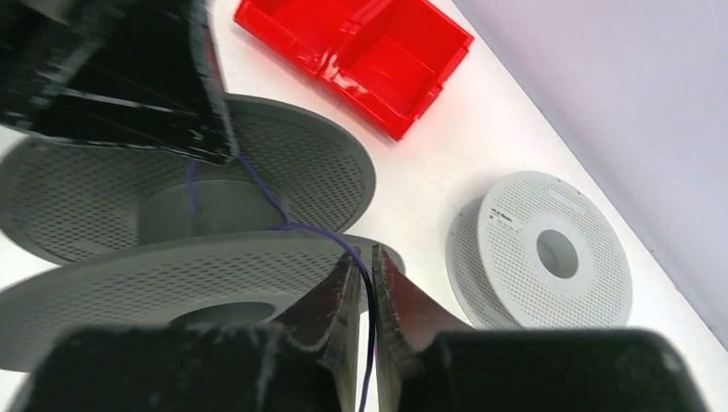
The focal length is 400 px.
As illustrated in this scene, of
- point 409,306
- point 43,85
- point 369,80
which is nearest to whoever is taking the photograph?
point 409,306

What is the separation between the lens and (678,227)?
545mm

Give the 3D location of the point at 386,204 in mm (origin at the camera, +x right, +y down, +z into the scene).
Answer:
(26, -2, 455)

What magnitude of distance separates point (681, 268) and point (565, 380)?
689 mm

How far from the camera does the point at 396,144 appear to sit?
49.7 cm

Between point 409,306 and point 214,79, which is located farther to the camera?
point 214,79

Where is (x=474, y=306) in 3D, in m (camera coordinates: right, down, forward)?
(0.121, 0.110, 0.434)

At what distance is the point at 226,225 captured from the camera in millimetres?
196

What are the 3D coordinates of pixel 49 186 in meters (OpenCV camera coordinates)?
(-0.134, -0.008, 0.172)

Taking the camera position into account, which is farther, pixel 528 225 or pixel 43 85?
pixel 528 225

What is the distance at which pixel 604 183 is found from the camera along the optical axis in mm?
597

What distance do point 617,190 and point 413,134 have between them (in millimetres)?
331

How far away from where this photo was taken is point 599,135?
1.919 ft

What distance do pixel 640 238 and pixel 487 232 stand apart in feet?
1.108

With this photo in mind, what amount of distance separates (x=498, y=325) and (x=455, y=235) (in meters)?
0.108

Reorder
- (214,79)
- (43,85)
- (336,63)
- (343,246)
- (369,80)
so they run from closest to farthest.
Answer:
(43,85)
(214,79)
(343,246)
(336,63)
(369,80)

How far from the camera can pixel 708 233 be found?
0.520m

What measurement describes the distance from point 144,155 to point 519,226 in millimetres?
357

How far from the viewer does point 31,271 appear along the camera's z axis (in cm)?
31.9

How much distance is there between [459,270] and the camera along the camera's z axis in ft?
1.467

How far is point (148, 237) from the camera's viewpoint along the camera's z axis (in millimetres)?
197

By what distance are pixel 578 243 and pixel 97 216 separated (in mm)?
438

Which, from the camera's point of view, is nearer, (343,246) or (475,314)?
(343,246)
